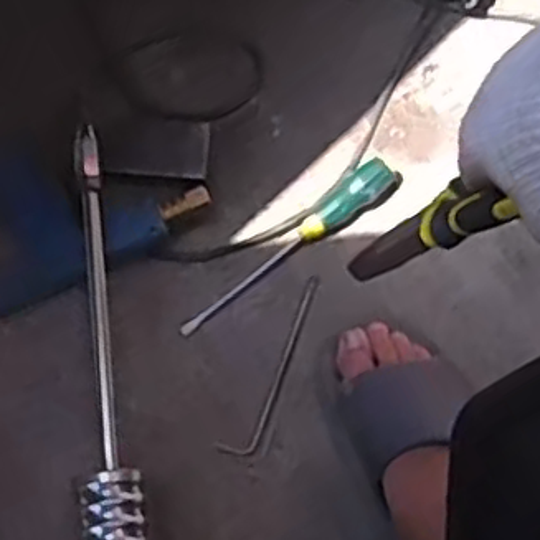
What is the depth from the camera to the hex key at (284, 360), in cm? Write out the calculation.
Edge pixels: (318, 278), (221, 453)
Physical span parallel to the image plane ≈ 17.2 cm
Apparent span = sqrt((318 - 221)^2 + (453 - 278)^2) = 200 px
Focal length ≈ 940 px
Distance = focal length * physical span / apparent span = 940 * 17.2 / 200 = 80.8 cm
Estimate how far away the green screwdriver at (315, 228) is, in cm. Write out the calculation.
Edge pixels: (179, 332), (394, 170)
Physical span parallel to the image plane ≈ 23.7 cm
Apparent span = sqrt((394 - 179)^2 + (332 - 170)^2) = 269 px
Distance = focal length * physical span / apparent span = 940 * 23.7 / 269 = 82.8 cm
